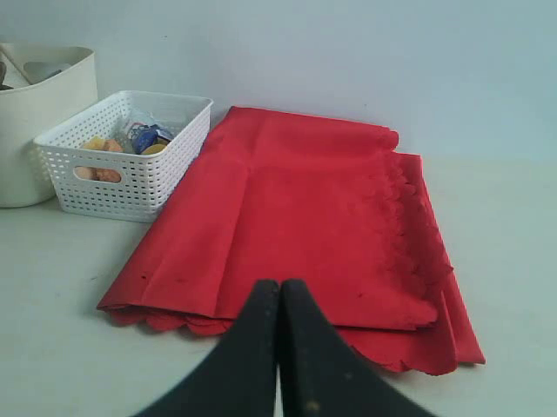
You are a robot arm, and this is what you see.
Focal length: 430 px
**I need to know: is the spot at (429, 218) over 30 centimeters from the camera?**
Yes.

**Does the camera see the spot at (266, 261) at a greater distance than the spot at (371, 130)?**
No.

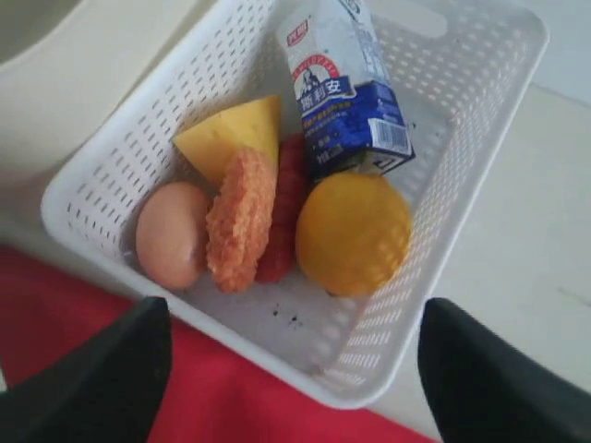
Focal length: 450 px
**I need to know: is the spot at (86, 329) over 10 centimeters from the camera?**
Yes.

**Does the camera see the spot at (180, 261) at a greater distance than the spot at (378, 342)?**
Yes.

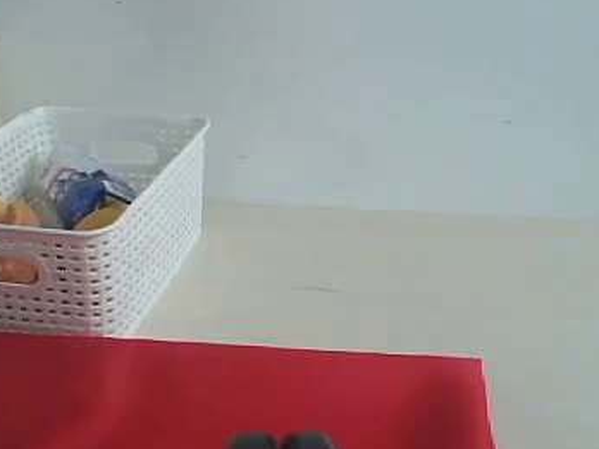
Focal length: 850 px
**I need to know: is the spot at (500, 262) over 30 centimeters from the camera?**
Yes.

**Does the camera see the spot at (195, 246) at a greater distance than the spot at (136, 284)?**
Yes.

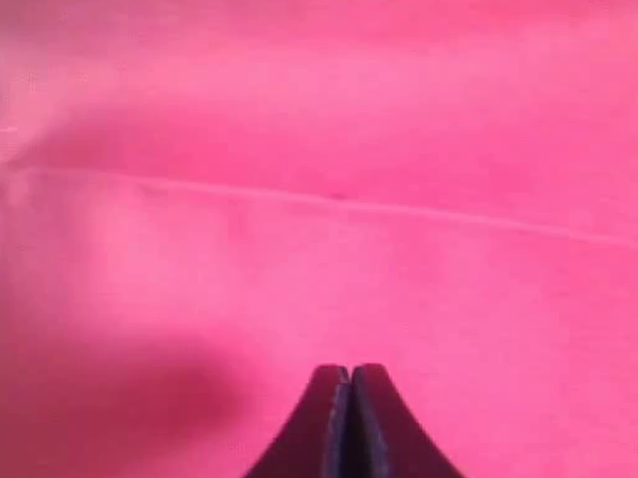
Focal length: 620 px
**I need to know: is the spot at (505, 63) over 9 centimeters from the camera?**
Yes.

